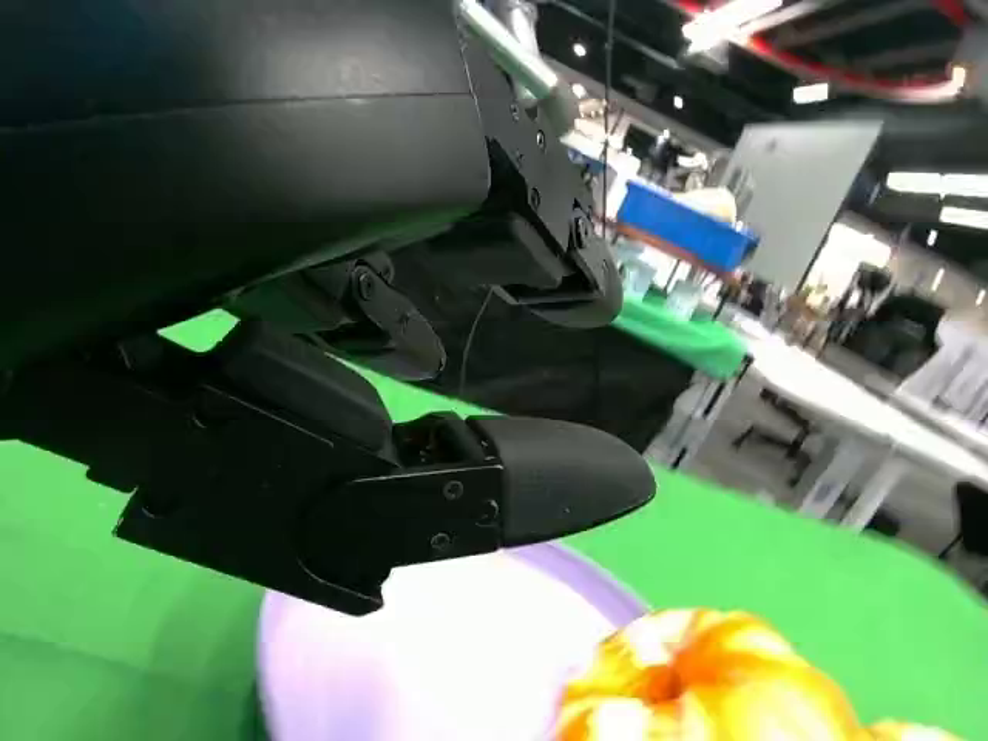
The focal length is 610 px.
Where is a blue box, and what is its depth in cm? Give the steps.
Location: (687, 224)
Edges: (624, 199), (745, 255)
Size in pixels = sqrt((745 - 624)**2 + (255 - 199)**2) = 133 px
True size ~ 23.0 cm
Depth = focal length * true size / size in pixels = 610 * 23.0 / 133 = 105.5 cm
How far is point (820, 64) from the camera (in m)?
5.202
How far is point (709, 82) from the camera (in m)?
5.300
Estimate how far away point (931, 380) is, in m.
5.123
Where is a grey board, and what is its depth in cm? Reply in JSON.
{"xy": [811, 192], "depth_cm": 127.7}
